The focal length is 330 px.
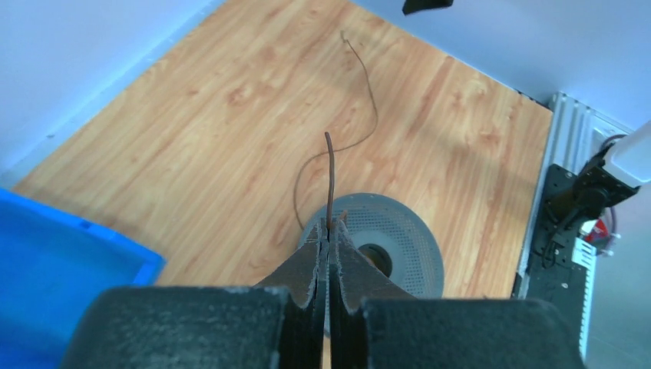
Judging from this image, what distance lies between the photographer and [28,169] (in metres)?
0.46

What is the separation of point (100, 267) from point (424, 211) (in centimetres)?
47.5

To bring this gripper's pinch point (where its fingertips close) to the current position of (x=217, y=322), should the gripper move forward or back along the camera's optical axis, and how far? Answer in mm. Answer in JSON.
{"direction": "back", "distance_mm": 117}

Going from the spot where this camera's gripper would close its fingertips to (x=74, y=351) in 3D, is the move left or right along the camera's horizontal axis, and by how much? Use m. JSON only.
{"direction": "left", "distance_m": 0.023}

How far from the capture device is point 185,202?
48.1 centimetres

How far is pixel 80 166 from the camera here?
472 millimetres

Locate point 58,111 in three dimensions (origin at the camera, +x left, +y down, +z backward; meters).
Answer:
(0.399, -0.112, -0.480)

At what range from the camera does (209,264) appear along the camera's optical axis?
454 mm

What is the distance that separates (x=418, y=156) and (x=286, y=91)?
26.3 cm

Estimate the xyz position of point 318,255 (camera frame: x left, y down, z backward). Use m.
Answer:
(0.004, 0.020, -0.100)

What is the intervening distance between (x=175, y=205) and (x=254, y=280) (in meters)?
0.16

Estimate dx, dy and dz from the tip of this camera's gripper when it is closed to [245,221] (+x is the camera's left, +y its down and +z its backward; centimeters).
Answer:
(12.5, 3.1, -33.8)

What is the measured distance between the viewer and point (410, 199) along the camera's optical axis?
55.6 centimetres

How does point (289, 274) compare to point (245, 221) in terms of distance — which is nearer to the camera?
point (289, 274)

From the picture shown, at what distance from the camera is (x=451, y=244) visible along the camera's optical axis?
53.7 cm

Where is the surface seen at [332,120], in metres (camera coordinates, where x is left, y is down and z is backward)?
(-0.001, -0.120, -0.591)

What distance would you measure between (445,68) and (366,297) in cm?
72.8

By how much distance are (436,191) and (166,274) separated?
43.5cm

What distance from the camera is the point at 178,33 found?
60.2 cm

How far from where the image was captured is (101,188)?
0.47 m

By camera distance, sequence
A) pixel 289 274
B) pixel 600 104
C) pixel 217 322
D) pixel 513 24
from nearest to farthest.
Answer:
1. pixel 217 322
2. pixel 289 274
3. pixel 513 24
4. pixel 600 104

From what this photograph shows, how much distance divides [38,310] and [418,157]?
1.901ft

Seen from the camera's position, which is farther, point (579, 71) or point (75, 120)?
point (579, 71)

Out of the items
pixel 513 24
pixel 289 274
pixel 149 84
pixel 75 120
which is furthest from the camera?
pixel 513 24

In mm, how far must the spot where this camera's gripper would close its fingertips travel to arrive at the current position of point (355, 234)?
298

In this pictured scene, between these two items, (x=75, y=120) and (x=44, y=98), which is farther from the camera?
(x=75, y=120)

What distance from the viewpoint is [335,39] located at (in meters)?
0.67
